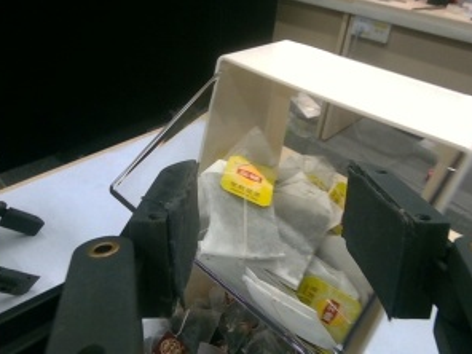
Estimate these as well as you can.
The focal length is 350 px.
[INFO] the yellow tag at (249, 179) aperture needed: 2.7cm
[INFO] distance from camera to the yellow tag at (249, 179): 18.5cm
